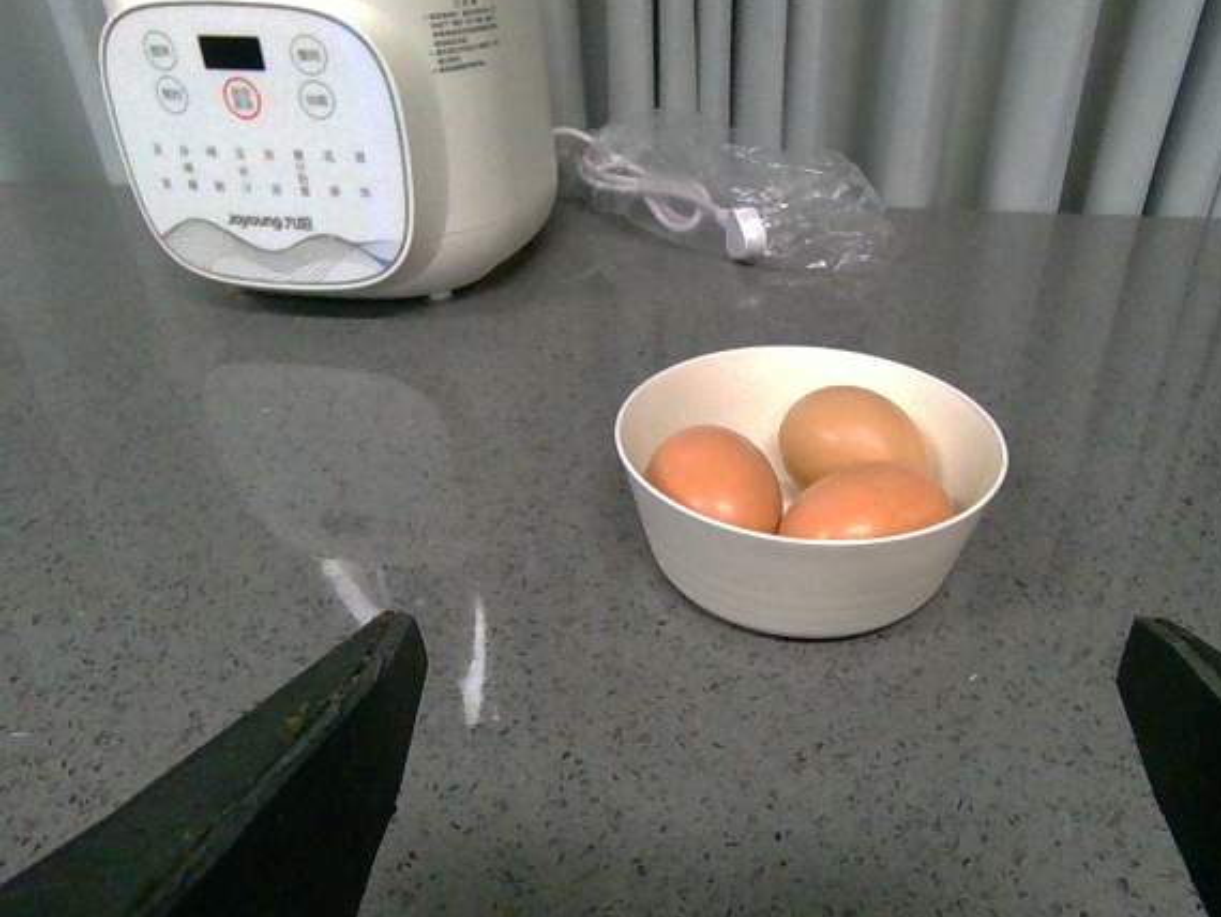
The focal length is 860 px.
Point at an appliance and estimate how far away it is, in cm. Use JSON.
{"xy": [326, 88], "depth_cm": 38.7}
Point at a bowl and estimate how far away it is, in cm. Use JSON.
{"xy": [763, 581], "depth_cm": 23.1}
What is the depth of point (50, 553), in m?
0.287
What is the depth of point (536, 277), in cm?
52.4
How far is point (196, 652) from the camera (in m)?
0.247
